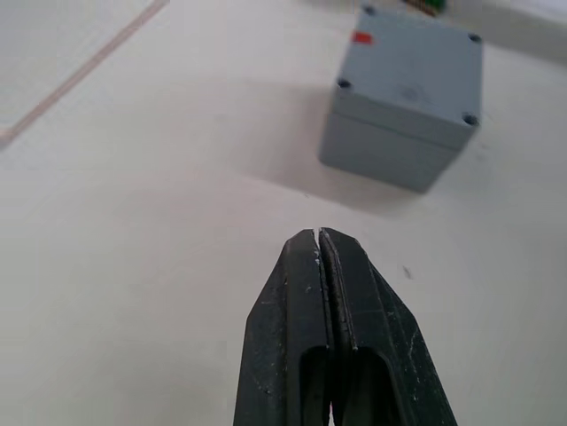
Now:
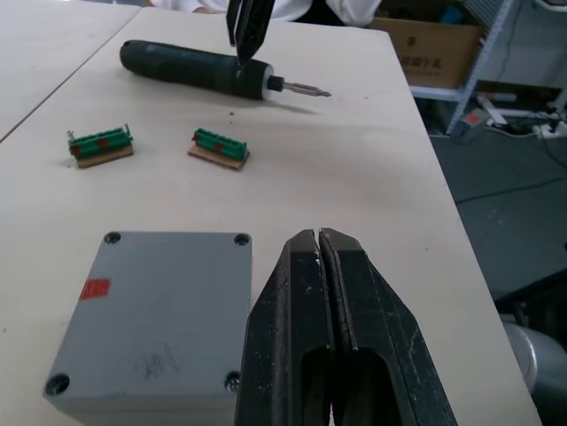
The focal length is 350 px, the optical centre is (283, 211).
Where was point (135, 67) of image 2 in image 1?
out of view
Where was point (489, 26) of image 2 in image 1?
out of view
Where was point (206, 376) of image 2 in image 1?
[452, 110]
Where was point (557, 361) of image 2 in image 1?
out of view
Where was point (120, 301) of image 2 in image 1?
[382, 51]
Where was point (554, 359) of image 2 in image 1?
out of view
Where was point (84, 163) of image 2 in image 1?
out of view
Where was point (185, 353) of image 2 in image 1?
[435, 93]
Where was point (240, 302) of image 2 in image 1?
[478, 76]
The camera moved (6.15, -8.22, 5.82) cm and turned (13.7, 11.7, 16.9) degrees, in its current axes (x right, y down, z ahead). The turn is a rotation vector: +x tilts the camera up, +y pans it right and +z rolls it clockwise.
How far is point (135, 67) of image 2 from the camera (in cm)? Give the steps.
Same point in image 1: out of view, so can't triangulate
Depth ~ 38.1 cm
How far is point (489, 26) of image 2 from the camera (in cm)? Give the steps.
Same point in image 1: out of view, so can't triangulate
Depth ~ 124.7 cm
